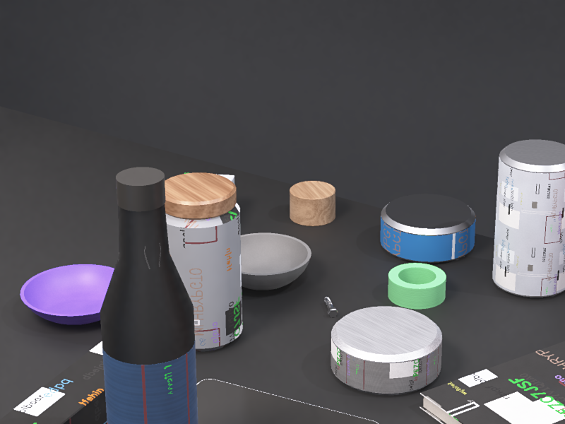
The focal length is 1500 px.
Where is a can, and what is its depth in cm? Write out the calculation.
Location: (427, 229)
Edges: (381, 227), (475, 230)
Apparent span = √((475 − 381)² + (230 − 227)²) = 94 px
Real span ≈ 8.3 cm
Depth = focal length × real span / apparent span = 1500 × 8.3 / 94 = 132.4 cm
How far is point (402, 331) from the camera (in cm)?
114.3
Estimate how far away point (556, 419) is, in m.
1.070
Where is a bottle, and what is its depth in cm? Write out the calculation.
Location: (147, 314)
Edges: (104, 297), (187, 294)
Apparent span = √((187 − 104)² + (297 − 294)²) = 83 px
Real span ≈ 5.3 cm
Depth = focal length × real span / apparent span = 1500 × 5.3 / 83 = 95.8 cm
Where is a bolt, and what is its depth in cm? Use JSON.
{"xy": [330, 308], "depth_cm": 123.7}
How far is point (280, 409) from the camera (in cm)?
109.4
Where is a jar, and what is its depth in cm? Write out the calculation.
Location: (207, 253)
Edges: (199, 173), (215, 349)
Apparent span = √((215 − 199)² + (349 − 173)²) = 177 px
Real span ≈ 14.0 cm
Depth = focal length × real span / apparent span = 1500 × 14.0 / 177 = 118.6 cm
